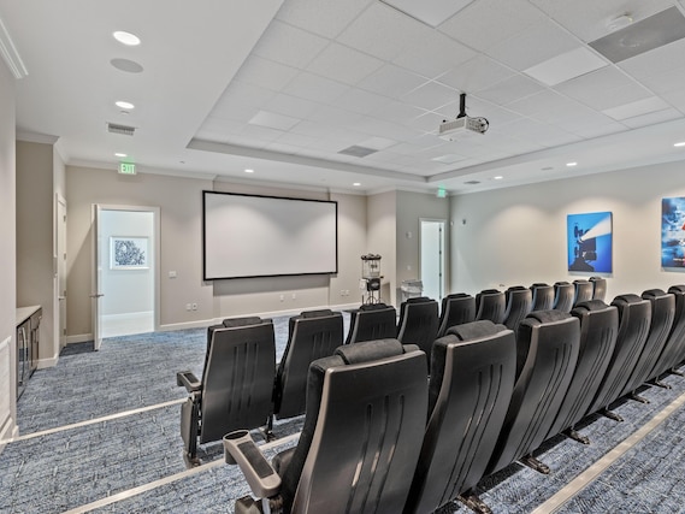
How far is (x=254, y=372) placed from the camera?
2.49m

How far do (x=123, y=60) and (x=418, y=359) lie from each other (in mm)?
3163

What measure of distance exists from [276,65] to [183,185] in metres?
4.40

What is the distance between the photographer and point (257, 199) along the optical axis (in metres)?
7.75

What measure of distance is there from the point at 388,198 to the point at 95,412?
677 cm

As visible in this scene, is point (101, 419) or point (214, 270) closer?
point (101, 419)

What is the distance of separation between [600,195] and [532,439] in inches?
245

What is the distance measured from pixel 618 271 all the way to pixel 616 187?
1.49m

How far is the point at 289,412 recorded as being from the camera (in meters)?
2.79

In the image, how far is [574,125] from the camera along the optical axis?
4.69m

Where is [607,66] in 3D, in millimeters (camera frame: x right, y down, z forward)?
(2305, -1654, 3192)

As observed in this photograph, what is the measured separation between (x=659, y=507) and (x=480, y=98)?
3.57 meters

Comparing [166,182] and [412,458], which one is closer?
[412,458]

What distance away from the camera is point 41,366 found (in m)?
4.75

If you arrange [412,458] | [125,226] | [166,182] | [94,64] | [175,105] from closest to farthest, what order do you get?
[412,458]
[94,64]
[175,105]
[166,182]
[125,226]

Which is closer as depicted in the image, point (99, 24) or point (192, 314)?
point (99, 24)

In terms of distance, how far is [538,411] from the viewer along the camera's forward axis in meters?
1.99

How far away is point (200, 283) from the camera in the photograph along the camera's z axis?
23.5 feet

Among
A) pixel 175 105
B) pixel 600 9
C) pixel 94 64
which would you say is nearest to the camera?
pixel 600 9

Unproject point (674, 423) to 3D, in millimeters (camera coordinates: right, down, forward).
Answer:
(2513, 1255, 2756)

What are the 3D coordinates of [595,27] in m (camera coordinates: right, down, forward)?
(1.81, -1.65, 2.63)

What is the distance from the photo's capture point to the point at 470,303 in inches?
141

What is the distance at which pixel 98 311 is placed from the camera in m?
5.59
